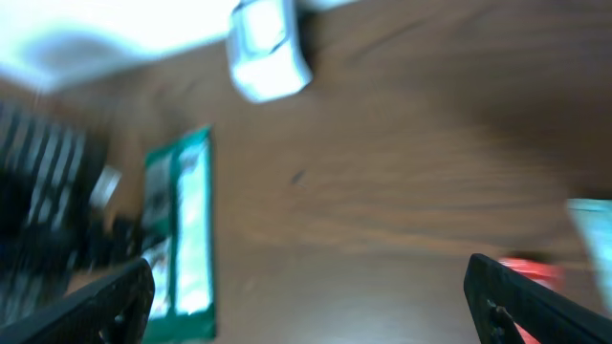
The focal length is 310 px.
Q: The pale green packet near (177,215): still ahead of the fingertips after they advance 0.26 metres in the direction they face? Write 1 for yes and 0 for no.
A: 1
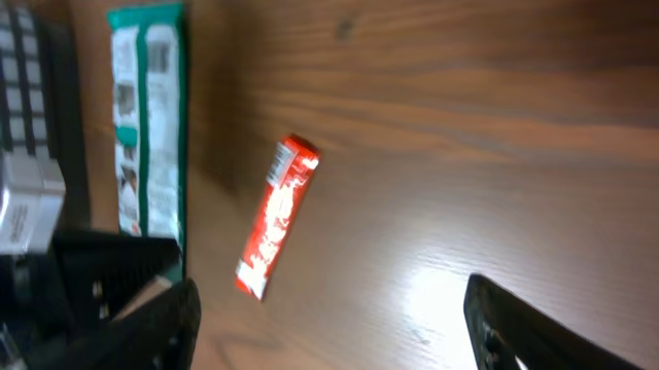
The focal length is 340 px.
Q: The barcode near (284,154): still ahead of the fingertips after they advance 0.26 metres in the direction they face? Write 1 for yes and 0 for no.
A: 0
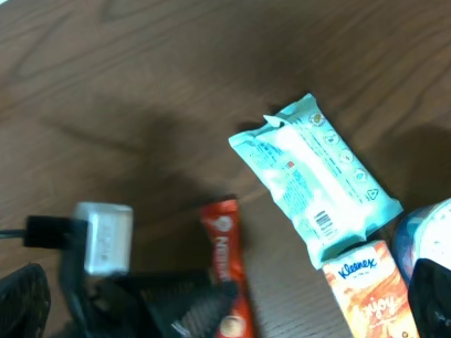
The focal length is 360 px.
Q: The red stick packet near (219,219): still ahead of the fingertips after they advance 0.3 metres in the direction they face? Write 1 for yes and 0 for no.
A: 0
